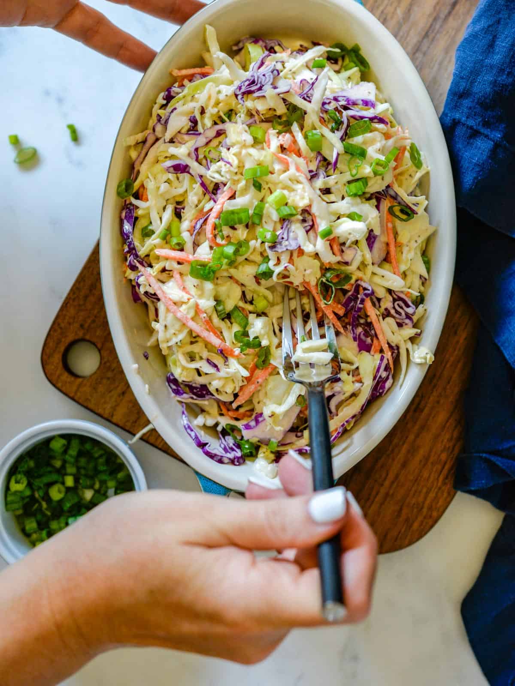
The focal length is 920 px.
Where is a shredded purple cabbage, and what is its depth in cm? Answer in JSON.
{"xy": [216, 452], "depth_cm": 57.0}
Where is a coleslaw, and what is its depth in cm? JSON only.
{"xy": [276, 228], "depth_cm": 52.3}
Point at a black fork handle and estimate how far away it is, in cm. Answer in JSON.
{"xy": [322, 484], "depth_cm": 41.6}
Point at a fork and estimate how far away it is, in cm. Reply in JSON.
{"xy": [318, 437], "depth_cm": 43.7}
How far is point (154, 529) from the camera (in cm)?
43.7
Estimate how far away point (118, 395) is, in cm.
61.2
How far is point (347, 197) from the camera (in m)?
0.53
